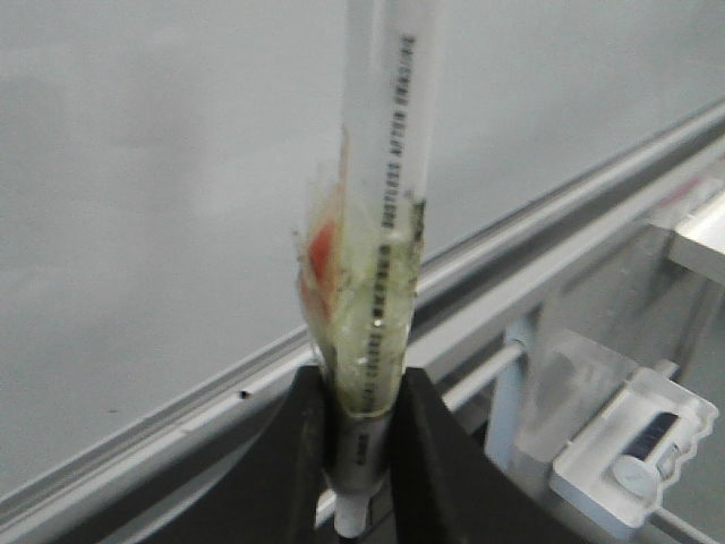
[request] Of point (557, 188) and point (480, 511), which lies nearer to the camera?
[reply] Point (480, 511).
[request] At what distance from the camera does point (28, 98) appear?
[reply] Approx. 4.0 in.
[request] Measure the straight-line distance from the white marker pen at (385, 170) to point (418, 79).
[reply] Approx. 0.5 in.
[request] What's the distance from my viewpoint to point (84, 373)?
[reply] Approx. 5.2 in.
[request] Let me know the depth of the white marker pen at (385, 170).
[reply] Approx. 3.1 in.
[request] Looking at this photo, what's the depth of point (186, 436)?
[reply] Approx. 6.2 in.
[request] I need to know: is point (27, 470) nearer the camera than point (418, 79) is?
[reply] No.
